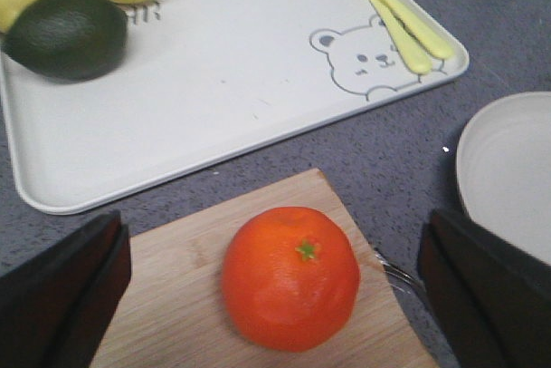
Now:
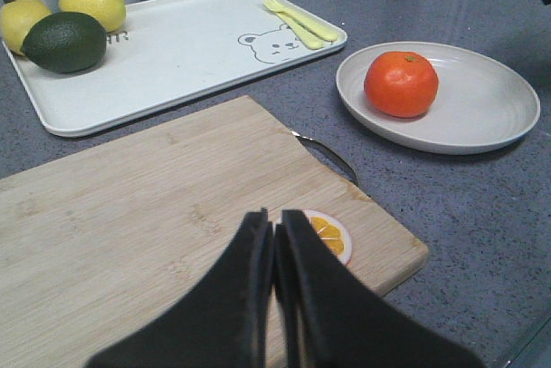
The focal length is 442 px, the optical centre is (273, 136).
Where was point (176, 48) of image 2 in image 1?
[224, 45]
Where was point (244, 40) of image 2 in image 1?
[319, 41]
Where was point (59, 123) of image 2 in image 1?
[46, 178]
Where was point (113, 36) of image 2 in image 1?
[140, 10]
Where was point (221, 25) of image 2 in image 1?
[288, 8]
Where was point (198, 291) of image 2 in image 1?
on the gripper
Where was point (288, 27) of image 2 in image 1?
[381, 23]
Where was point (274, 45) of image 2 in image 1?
[360, 57]
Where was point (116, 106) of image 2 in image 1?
[129, 153]
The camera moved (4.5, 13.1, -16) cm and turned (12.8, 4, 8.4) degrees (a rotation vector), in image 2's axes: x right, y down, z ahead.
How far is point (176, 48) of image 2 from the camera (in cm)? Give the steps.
In image 1: (224, 45)
Lens distortion: small
Without the rotation = (224, 45) rotated by (-12.8, -4, -8.4) degrees = (188, 155)
Shift in y = 155 - 48 = 107 px
Pixels from centre = 155 - 136 = 19 px
Depth = (focal length × move down - pixels from centre × move ahead) / shift = (442 × 13.1 - 19 × (-16)) / 107 = (5790.2 - (-304)) / 107 = 6094.2 / 107 = 57.0 cm
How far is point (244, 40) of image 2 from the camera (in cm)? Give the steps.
In image 1: (319, 41)
Lens distortion: small
Without the rotation = (319, 41) rotated by (-12.8, -4, -8.4) degrees = (280, 138)
Shift in y = 138 - 40 = 98 px
Pixels from centre = 138 - 136 = 2 px
Depth = (focal length × move down - pixels from centre × move ahead) / shift = (442 × 13.1 - 2 × (-16)) / 98 = (5790.2 - (-32)) / 98 = 5822.2 / 98 = 59.4 cm
